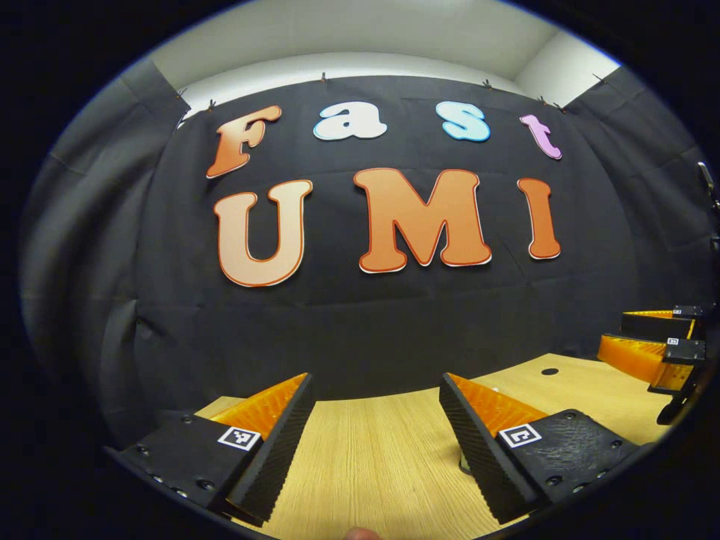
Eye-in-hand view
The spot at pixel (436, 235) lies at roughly 48 centimeters from the camera.
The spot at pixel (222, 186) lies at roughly 47 centimeters from the camera.
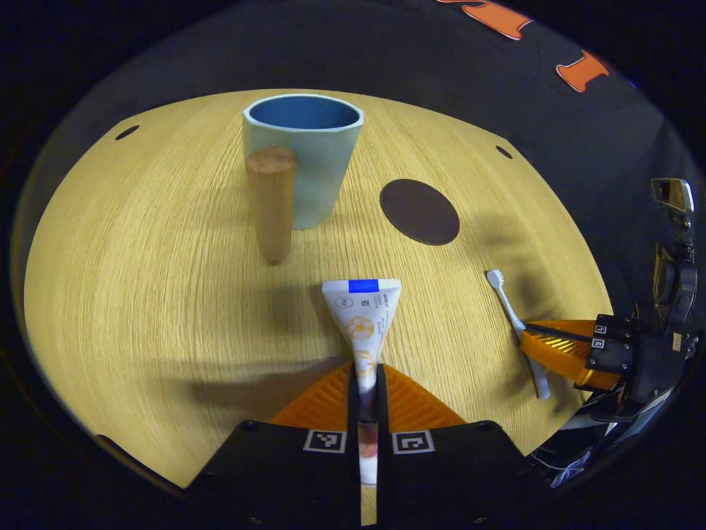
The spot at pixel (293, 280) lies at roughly 17 centimeters from the camera.
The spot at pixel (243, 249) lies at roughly 18 centimeters from the camera.
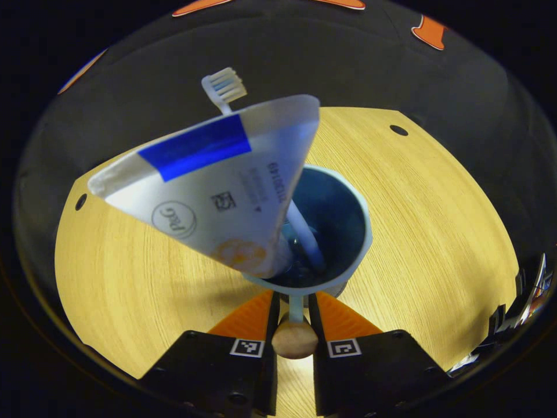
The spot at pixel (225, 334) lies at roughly 7 centimeters from the camera.
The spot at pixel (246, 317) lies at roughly 9 centimeters from the camera.
